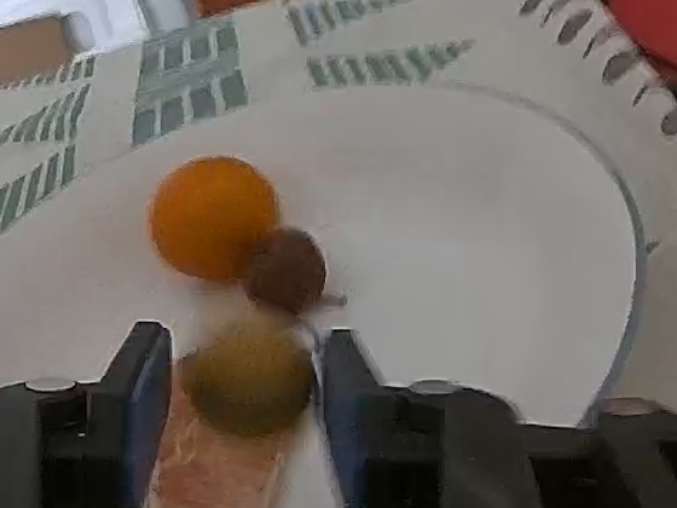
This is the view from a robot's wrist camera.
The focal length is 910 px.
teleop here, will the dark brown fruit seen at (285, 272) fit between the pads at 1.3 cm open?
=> no
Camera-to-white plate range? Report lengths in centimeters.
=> 25 cm
